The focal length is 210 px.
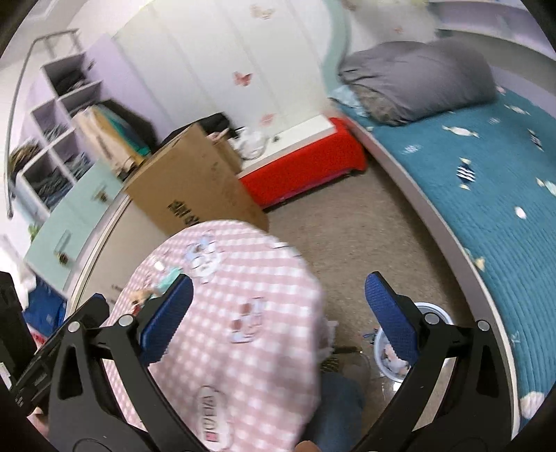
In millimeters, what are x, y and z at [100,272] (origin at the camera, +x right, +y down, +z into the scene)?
(-786, 254, 670)

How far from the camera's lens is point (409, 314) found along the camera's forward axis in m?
0.069

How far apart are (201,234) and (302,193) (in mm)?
1171

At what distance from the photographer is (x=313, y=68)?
1.203 meters

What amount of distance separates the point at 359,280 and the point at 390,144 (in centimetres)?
62.5

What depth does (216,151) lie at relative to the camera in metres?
1.154

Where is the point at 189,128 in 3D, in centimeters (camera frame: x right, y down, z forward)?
(-46.6, -44.3, 97.4)

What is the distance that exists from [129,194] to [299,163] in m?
1.010

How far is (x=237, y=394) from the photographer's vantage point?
17.5 cm

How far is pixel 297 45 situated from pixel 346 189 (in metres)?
1.041

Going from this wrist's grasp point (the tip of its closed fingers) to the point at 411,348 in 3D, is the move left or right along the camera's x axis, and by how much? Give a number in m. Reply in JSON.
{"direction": "right", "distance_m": 0.048}

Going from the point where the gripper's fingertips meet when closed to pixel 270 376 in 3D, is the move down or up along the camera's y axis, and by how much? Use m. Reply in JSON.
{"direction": "down", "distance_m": 0.135}

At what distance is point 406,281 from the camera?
0.790 meters

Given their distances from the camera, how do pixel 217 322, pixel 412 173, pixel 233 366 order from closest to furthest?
pixel 233 366, pixel 217 322, pixel 412 173

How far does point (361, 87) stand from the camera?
89.3cm

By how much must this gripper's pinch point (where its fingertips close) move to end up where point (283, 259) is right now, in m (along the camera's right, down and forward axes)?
(0.004, 0.023, 0.152)

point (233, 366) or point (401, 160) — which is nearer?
point (233, 366)

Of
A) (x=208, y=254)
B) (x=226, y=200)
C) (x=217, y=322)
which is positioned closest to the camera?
(x=217, y=322)

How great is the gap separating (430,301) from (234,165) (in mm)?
1311

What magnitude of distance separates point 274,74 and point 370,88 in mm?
706

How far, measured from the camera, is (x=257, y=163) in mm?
1340

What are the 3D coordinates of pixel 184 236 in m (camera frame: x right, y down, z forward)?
(-0.223, 0.052, 0.467)

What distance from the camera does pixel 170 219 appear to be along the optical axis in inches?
42.08

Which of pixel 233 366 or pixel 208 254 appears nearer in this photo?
pixel 233 366

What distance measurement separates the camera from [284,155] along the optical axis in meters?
1.309

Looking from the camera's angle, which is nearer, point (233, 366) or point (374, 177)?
point (233, 366)

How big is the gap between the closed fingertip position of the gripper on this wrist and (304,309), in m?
0.117
